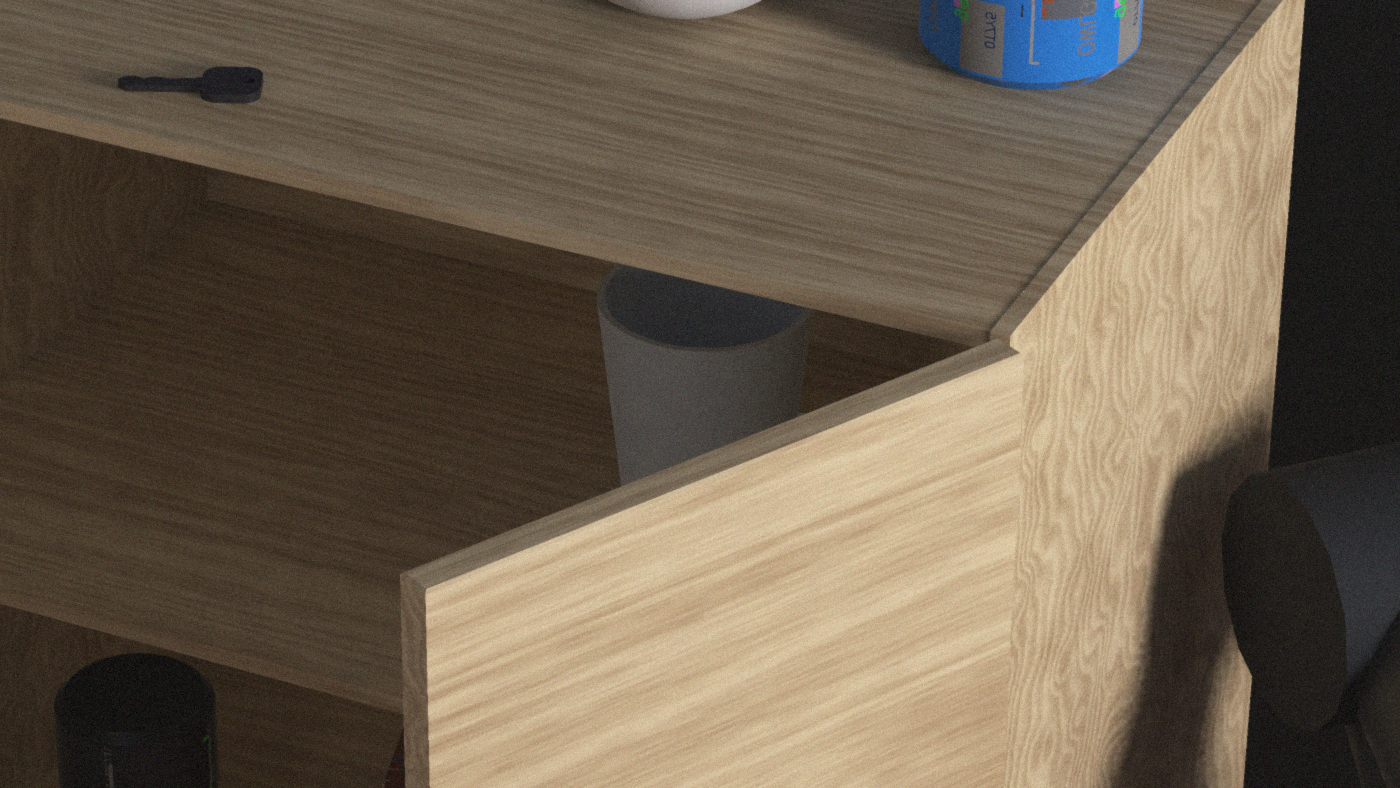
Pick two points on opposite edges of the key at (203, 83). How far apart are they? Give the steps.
Physical size ~ 5.3 cm
Edge pixels: (118, 81), (262, 86)
Size in pixels = sqrt((262 - 118)**2 + (86 - 81)**2) = 144 px
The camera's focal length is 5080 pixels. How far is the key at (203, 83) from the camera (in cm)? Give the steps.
Distance from the camera = focal length * physical size / size in pixels = 5080 * 5.3 / 144 = 187.0 cm
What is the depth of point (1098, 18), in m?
1.86
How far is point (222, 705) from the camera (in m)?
2.29
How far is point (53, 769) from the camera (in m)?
2.24
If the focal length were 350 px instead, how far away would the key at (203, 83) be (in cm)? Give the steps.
Distance from the camera = focal length * physical size / size in pixels = 350 * 5.3 / 144 = 12.9 cm
